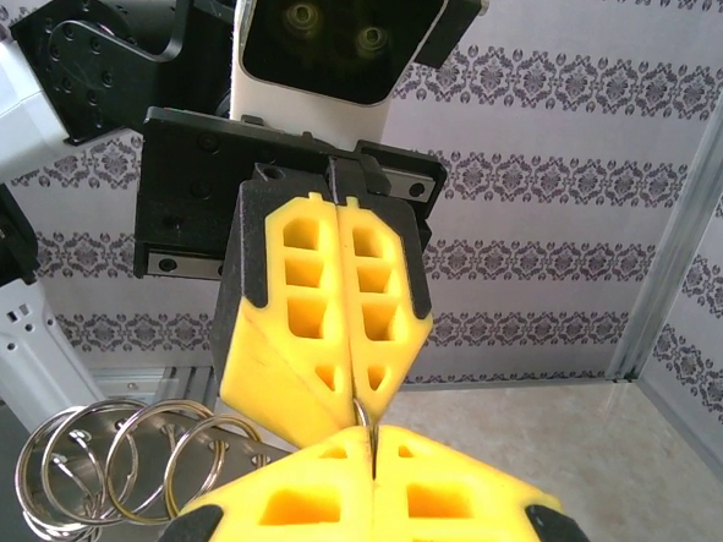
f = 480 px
[request] Range to the point at (433, 392)? (Unit: inches)
[reply] 30.5 inches
[request] Range to the point at (267, 218)? (Unit: inches)
[reply] 4.8 inches
[request] Range to the point at (499, 487)? (Unit: inches)
[reply] 2.7 inches
[request] Range to the point at (651, 212)? (Unit: inches)
[reply] 29.2 inches
